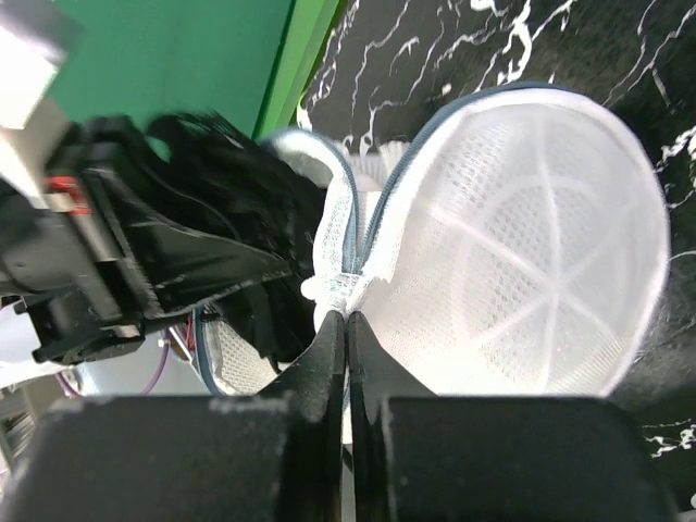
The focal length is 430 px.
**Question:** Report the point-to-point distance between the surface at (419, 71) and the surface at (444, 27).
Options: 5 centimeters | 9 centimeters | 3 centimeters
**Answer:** 3 centimeters

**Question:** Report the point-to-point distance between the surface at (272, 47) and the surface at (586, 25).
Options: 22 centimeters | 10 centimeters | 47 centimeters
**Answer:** 22 centimeters

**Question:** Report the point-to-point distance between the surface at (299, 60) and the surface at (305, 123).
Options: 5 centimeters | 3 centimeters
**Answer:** 5 centimeters

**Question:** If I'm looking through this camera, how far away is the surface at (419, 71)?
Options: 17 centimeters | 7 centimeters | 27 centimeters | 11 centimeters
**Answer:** 27 centimeters

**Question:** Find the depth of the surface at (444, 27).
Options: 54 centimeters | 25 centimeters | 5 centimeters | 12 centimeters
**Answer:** 25 centimeters

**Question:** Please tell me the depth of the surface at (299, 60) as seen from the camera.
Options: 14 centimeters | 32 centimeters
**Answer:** 32 centimeters

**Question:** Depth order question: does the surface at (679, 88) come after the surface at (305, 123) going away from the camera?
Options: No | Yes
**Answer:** No

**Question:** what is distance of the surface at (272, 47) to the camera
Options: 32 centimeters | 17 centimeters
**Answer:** 32 centimeters

